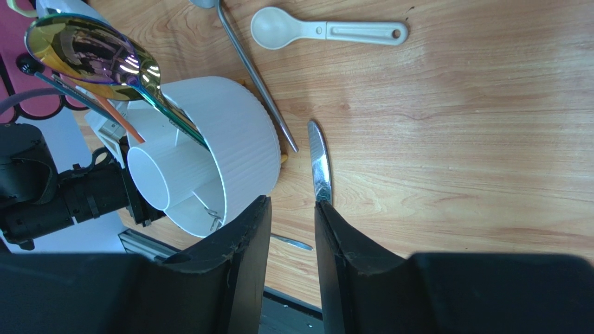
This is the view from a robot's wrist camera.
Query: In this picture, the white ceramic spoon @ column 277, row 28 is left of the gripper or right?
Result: Left
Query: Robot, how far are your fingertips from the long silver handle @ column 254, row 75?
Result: Roughly 7.2 inches
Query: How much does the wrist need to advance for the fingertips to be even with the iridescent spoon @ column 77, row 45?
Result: Roughly 2.6 inches
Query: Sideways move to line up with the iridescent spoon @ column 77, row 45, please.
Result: 4.5 inches left
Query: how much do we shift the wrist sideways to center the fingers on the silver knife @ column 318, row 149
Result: 1.0 inches right
